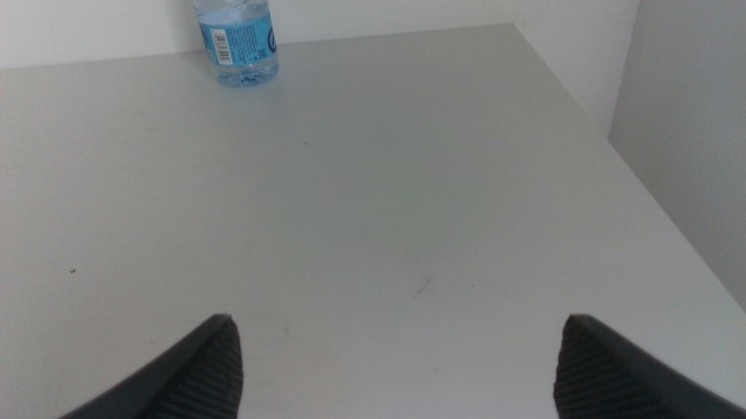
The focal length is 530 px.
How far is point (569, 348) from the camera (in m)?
0.111
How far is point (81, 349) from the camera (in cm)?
27.8
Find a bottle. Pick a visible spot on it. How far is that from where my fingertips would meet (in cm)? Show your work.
Where the fingertips would meet: pixel (402, 348), depth: about 11.9 cm
Bottle: pixel (234, 19), depth: about 48.5 cm
Ahead = object depth - fingertip depth = 48.5 - 11.9 = 36.6 cm
Right of the fingertips: about -13.3 cm
Down from the fingertips: about -20.5 cm
Straight-line distance = sqrt(ahead^2 + right^2 + down^2) = sqrt(36.6^2 + (-13.3)^2 + (-20.5)^2) = 44.0 cm
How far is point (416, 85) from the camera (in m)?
0.500
